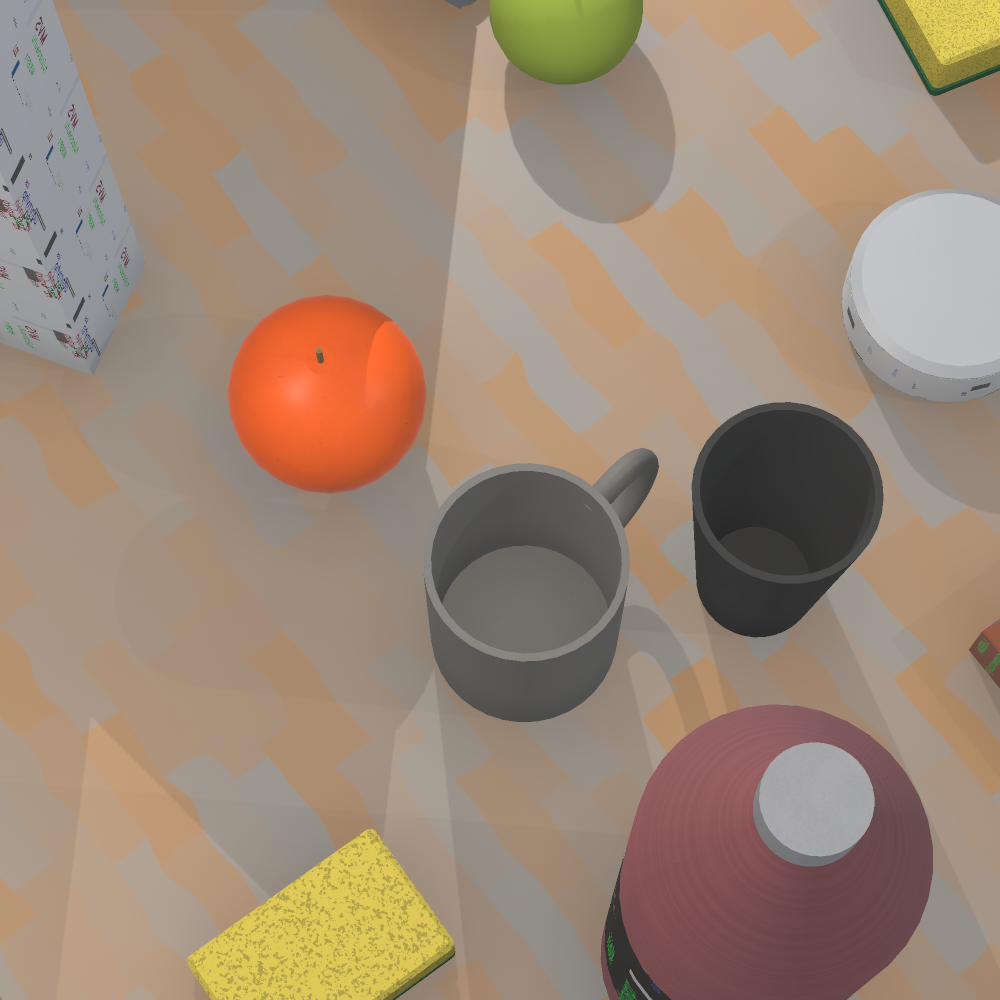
Find the distance between the bottle at (768, 864) and the sponge at (330, 935).
29.2 centimetres.
Find the distance between the cup at (779, 514) and pixel (375, 908).
22.5 centimetres.
Find the distance between the mug at (532, 583) and pixel (431, 572).
10.3 centimetres.
Find the distance between pixel (575, 187) and pixel (322, 698).
24.8 centimetres.
Find the distance between pixel (243, 197) and pixel (586, 240).
14.9 centimetres.
